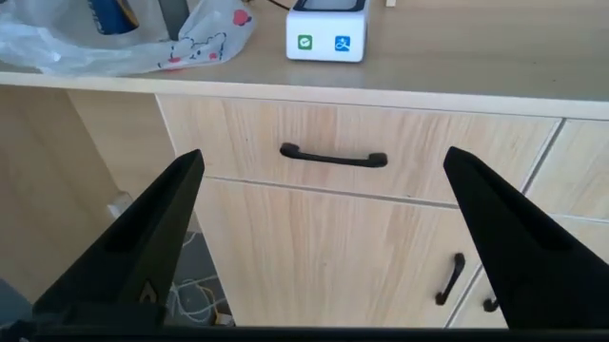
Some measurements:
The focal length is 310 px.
- Less than 45 cm between the lens and the surface at (68,128)?
A. No
B. Yes
- A
- Less than 60 cm between the lens and the surface at (287,247)?
A. Yes
B. No
- A
- Less than 20 cm between the lens and the surface at (456,142)?
A. Yes
B. No
- B
- Less than 27 cm between the lens and the surface at (224,255)?
A. Yes
B. No
- B
- Less than 150 cm between the lens and the surface at (73,149)?
A. No
B. Yes
- B
- Less than 90 cm between the lens and the surface at (271,257)?
A. Yes
B. No
- A
- Work out how far the surface at (271,257) is from the surface at (157,258).
A. 17.9 cm
B. 56.0 cm
C. 38.3 cm
D. 26.2 cm
- C
